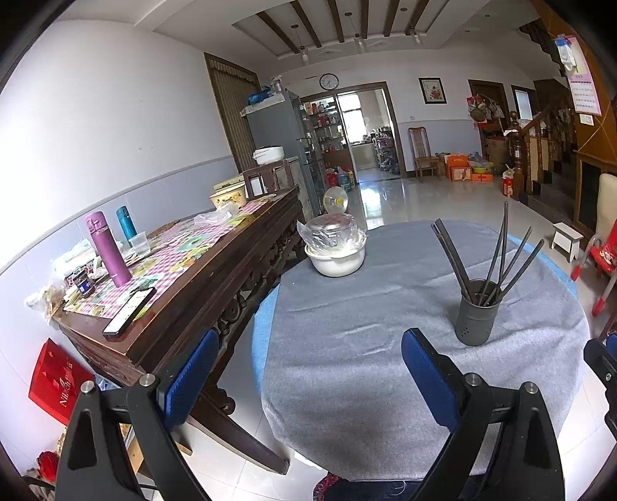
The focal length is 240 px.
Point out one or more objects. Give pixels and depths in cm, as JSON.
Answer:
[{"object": "dark wooden sideboard", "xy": [201, 285], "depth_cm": 44.9}, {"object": "purple bottle", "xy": [106, 251], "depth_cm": 47.7}, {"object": "phone", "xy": [129, 311], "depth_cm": 34.8}, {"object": "white bowl", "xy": [336, 262], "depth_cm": 63.8}]

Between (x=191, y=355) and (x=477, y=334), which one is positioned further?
(x=477, y=334)

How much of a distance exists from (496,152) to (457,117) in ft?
3.42

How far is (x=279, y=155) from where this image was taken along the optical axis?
7.478 ft

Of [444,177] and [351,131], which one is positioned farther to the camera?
[351,131]

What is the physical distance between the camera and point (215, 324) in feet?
1.67

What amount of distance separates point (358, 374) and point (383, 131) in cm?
495.1

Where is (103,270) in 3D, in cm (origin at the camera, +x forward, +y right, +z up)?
(70.1, -83.1, -2.3)

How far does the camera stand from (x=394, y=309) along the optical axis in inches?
19.66

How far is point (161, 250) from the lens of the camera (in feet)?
2.32

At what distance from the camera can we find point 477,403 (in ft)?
0.18

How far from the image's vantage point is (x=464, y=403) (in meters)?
0.06

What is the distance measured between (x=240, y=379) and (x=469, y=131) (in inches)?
212.36

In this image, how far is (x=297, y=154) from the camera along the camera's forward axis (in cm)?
277.9

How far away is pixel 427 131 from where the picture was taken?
3.65 metres

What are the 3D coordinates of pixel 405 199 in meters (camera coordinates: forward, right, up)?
(3.131, 1.408, 0.943)

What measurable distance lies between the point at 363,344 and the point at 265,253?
1.438ft

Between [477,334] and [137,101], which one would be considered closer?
[477,334]
